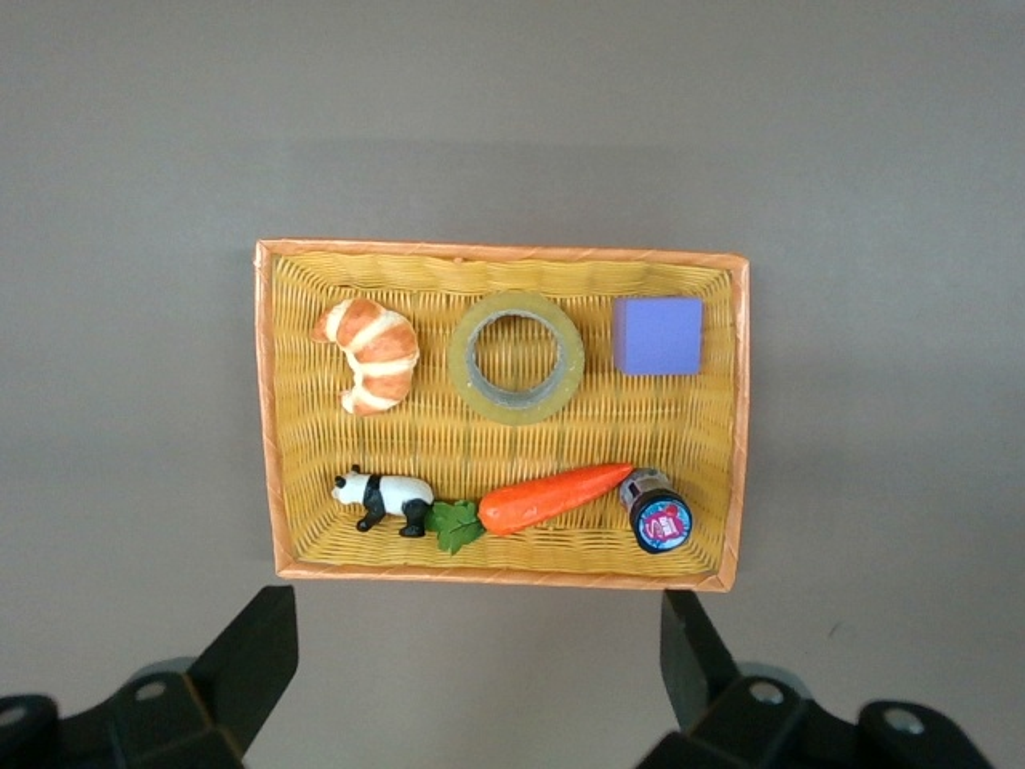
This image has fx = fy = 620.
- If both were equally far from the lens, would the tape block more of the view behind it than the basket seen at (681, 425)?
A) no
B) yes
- A
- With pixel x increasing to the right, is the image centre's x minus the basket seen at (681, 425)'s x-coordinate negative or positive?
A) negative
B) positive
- A
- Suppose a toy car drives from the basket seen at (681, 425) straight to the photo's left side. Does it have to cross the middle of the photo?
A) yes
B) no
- A
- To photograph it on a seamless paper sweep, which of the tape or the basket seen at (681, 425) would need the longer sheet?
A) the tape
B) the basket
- B
